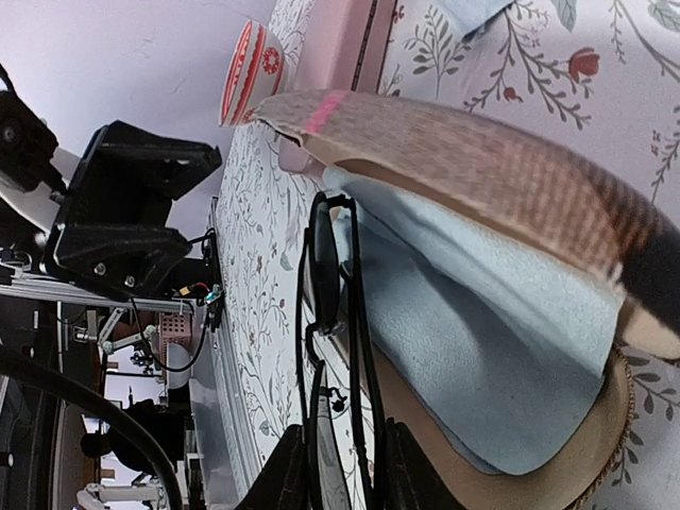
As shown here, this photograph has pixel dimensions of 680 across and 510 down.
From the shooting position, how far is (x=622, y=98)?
7.3 cm

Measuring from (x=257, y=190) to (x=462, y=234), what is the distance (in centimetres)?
33.3

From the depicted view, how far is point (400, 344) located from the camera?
0.139m

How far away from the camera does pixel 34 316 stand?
0.781 m

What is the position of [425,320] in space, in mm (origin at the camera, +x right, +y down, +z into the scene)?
(31, 25, 130)

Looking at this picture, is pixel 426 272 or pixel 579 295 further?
pixel 426 272

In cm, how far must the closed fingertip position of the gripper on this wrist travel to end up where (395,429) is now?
1.9

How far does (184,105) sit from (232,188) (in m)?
0.224

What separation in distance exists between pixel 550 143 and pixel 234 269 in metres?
0.421

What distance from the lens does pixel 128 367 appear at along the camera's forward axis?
11.019ft

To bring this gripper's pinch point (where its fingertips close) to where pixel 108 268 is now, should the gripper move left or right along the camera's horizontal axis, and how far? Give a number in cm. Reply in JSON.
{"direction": "left", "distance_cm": 13.0}

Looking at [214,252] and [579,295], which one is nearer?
[579,295]

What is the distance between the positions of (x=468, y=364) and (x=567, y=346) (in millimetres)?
40

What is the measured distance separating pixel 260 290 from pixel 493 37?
0.291 meters

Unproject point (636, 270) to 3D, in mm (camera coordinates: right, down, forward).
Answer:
(66, 4, 63)

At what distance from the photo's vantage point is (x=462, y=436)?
0.108m

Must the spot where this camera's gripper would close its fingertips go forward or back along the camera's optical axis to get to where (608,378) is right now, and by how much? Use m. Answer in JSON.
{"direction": "back", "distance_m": 0.025}

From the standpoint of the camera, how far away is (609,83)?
7.6 cm

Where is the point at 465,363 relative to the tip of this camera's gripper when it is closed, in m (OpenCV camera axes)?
(0.040, -0.015, 0.019)

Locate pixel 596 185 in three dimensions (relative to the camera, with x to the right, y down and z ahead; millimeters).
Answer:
(66, -17, 77)

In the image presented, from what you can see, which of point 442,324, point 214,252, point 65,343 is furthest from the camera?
point 65,343

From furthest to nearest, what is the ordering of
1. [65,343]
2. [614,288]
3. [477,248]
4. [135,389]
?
[135,389], [65,343], [477,248], [614,288]

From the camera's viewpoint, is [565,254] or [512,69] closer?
[565,254]

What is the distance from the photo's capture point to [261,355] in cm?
32.5

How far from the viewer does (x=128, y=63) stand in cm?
51.5

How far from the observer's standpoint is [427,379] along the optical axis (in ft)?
0.414

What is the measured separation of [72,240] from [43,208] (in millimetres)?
52
